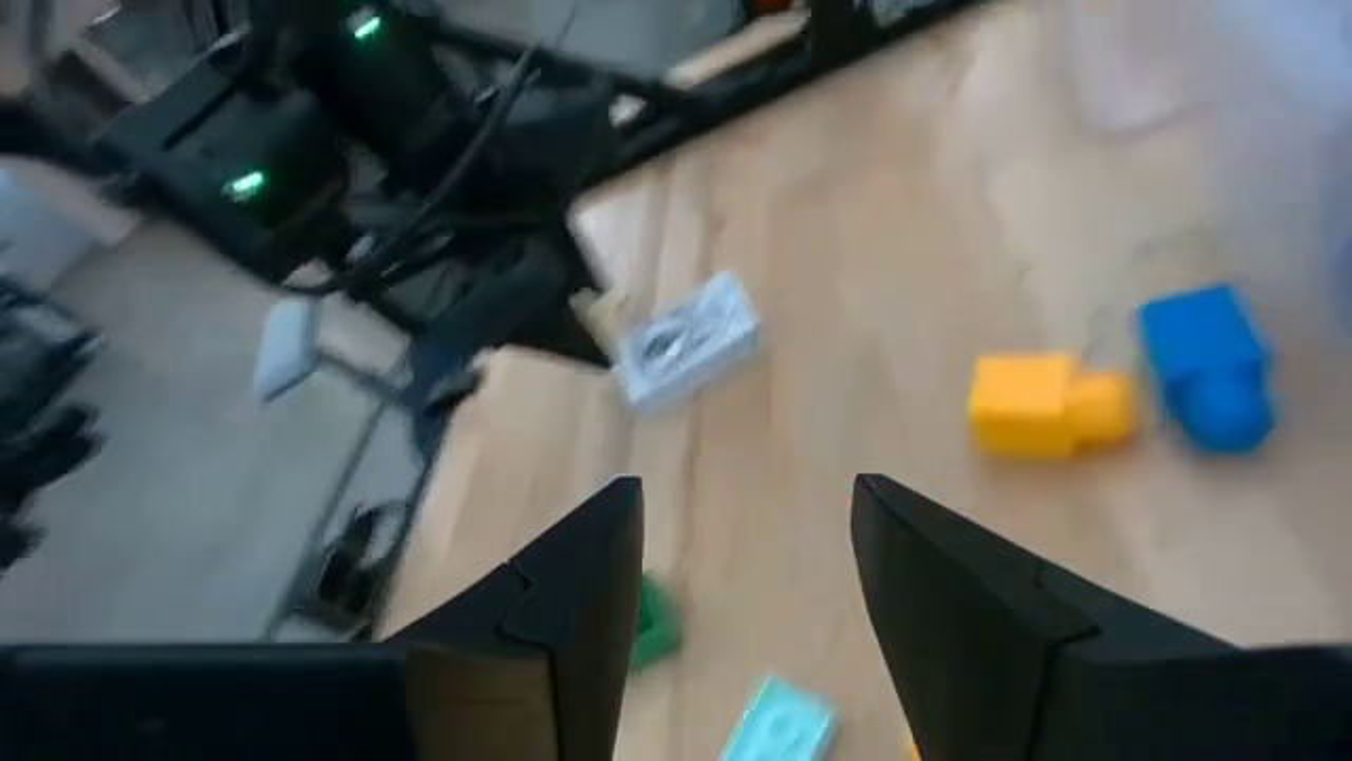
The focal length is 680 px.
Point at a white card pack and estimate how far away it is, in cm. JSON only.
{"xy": [702, 339], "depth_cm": 42.4}
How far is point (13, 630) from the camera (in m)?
2.892
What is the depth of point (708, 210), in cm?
54.6
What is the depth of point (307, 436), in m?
2.634
